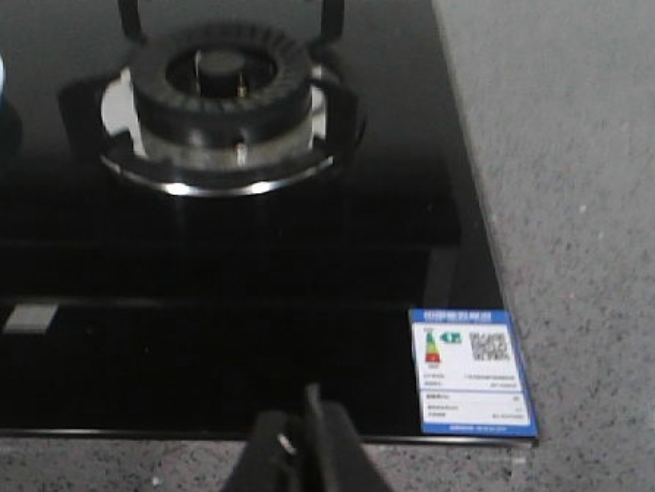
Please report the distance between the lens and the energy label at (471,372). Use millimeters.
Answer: 315 mm
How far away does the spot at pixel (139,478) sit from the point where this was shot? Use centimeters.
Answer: 28.1 cm
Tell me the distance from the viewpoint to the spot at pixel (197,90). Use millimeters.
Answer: 432 mm
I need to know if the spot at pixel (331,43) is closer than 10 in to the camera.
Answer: no
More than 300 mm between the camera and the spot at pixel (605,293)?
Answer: yes
